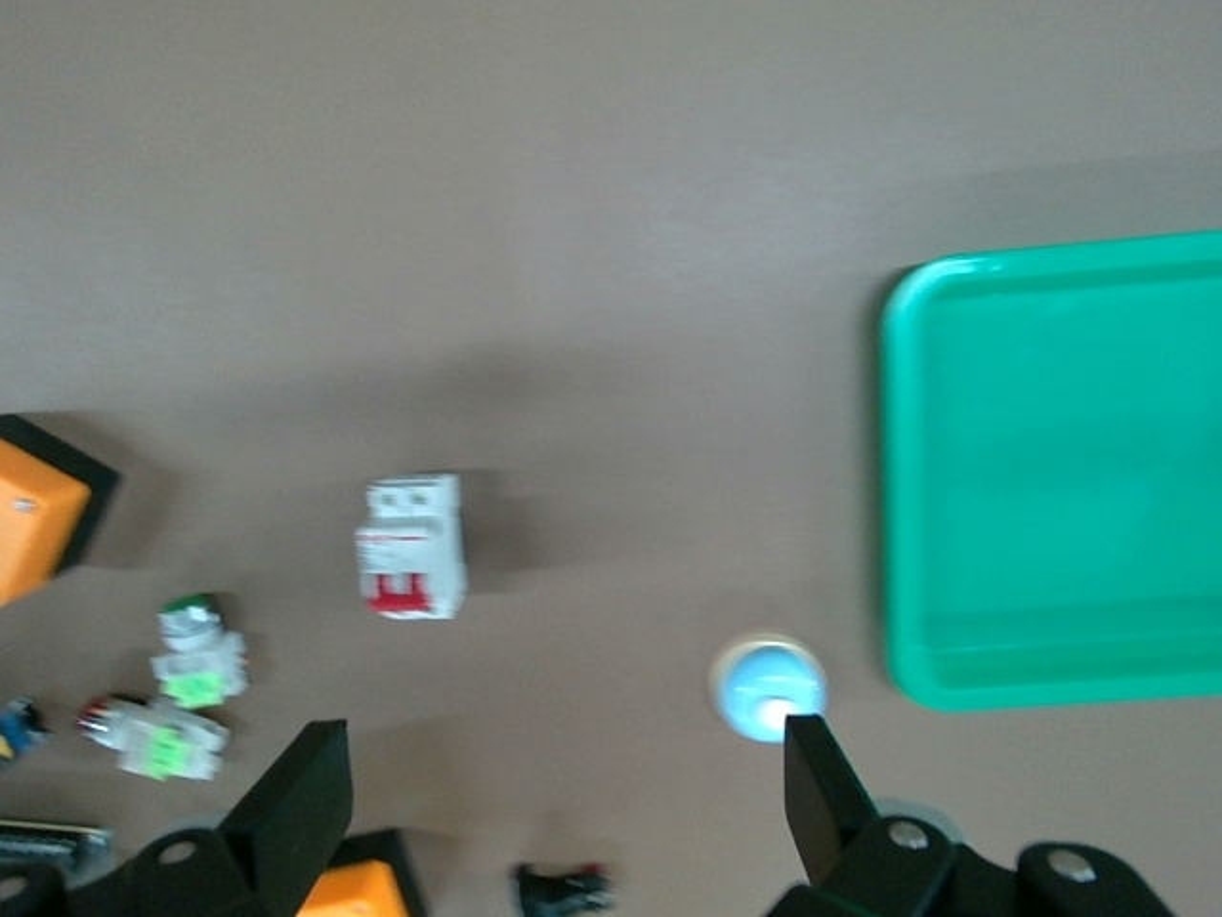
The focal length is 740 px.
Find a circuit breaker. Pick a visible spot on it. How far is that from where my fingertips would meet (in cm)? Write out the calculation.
Where the fingertips would meet: pixel (566, 730), depth ≈ 16.4 cm
Circuit breaker: pixel (411, 547), depth ≈ 38.8 cm
Ahead = object depth - fingertip depth = 38.8 - 16.4 = 22.4 cm
Right of the fingertips ≈ -9.6 cm
Down from the fingertips ≈ -1.5 cm
Total distance = sqrt(ahead^2 + right^2 + down^2) = sqrt(22.4^2 + (-9.6)^2 + (-1.5)^2) = 24.4 cm
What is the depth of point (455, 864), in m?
0.504
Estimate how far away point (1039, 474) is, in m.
0.434
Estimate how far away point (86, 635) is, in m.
0.473
